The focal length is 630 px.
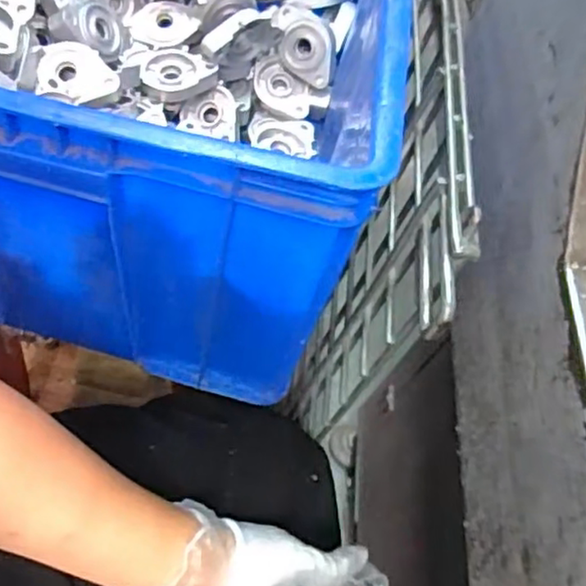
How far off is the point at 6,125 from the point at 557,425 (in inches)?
13.67

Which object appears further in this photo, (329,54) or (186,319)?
(329,54)

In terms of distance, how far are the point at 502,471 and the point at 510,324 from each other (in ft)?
0.292

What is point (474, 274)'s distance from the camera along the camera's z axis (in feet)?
1.647

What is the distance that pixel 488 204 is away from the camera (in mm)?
493

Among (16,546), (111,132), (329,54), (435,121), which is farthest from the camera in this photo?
(329,54)

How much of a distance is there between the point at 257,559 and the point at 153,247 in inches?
8.92

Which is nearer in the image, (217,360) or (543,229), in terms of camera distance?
(543,229)

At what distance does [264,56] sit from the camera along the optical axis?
733 millimetres

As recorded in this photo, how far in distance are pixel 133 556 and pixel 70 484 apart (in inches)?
2.59

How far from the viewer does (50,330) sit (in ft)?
1.813

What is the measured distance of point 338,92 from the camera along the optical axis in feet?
2.445

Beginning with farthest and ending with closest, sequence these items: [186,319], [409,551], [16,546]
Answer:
[409,551]
[186,319]
[16,546]

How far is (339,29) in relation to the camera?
2.442 feet

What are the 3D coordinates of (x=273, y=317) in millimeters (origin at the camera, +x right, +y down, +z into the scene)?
(-17, 17, 476)

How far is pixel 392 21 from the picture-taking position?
0.448 m

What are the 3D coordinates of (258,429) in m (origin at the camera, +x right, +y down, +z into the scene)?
(-0.032, 0.110, 0.543)

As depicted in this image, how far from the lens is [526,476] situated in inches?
15.29

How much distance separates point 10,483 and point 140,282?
169 mm

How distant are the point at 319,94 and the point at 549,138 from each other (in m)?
0.380

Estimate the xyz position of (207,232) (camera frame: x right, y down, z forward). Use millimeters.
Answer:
(-56, -40, 403)

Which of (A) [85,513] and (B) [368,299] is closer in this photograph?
(A) [85,513]

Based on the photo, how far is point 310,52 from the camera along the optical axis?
720 mm
